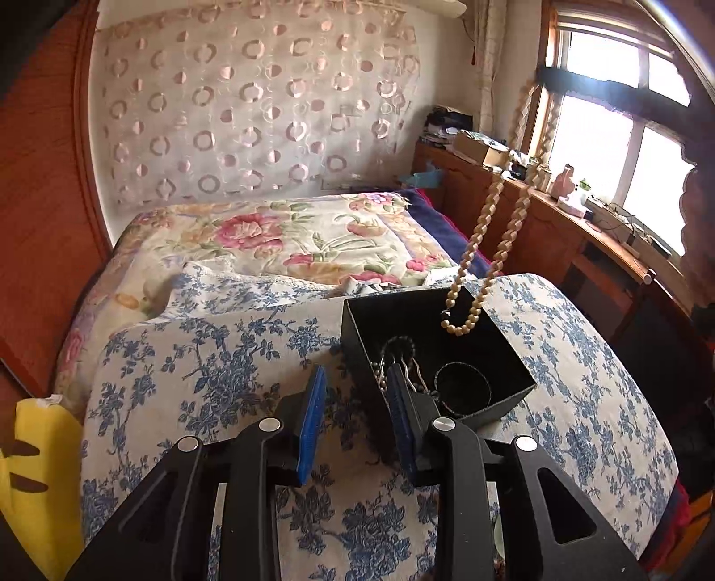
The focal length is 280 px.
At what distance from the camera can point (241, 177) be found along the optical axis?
1663 mm

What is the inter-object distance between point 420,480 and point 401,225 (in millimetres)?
1166

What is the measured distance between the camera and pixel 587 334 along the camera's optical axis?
32.0 centimetres

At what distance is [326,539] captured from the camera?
135mm

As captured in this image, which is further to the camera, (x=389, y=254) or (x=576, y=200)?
(x=576, y=200)

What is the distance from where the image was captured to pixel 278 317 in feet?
0.932

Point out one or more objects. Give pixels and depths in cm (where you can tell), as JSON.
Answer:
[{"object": "blue floral cloth", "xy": [214, 366], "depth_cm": 23.0}, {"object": "flowered quilt", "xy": [291, 232], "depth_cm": 100.8}, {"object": "wooden cabinet", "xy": [559, 232], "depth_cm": 105.8}, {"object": "black open box", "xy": [513, 357], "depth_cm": 20.6}, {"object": "dark bangle", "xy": [462, 387]}, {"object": "yellow plush toy", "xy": [35, 452]}]

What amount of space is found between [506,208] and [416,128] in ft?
3.452

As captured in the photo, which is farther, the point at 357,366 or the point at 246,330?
the point at 246,330

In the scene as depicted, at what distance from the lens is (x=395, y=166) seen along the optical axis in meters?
1.974

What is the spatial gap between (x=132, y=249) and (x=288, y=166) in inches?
51.43

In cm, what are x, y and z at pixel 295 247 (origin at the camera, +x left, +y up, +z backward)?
(21.4, 19.5, -91.9)

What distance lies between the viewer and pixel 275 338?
0.870 feet

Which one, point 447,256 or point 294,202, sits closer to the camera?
point 447,256

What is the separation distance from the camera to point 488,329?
0.778 ft

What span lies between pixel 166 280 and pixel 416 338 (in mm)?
769

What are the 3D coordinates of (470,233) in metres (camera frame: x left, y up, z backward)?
(-0.739, 0.463, -1.647)

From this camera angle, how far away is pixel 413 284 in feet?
2.682
